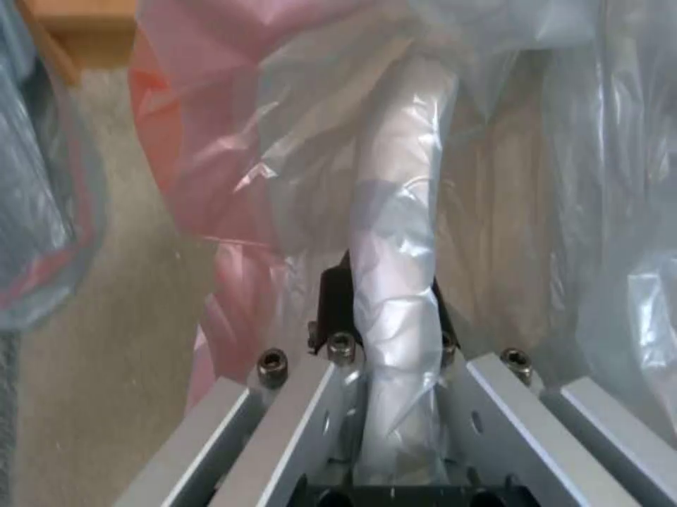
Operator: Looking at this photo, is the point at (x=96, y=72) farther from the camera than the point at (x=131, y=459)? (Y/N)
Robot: Y
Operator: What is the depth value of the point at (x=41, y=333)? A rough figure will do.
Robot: approx. 12 in
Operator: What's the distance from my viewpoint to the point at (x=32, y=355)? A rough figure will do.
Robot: approx. 12 in
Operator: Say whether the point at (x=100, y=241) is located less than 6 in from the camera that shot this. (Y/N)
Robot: N
